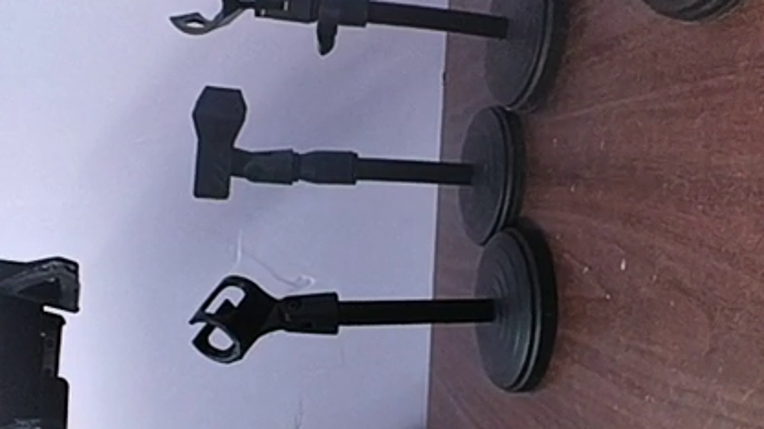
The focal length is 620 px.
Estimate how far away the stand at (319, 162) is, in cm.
42.7
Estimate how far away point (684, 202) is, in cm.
25.5
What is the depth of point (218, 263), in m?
0.655
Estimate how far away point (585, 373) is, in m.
0.340
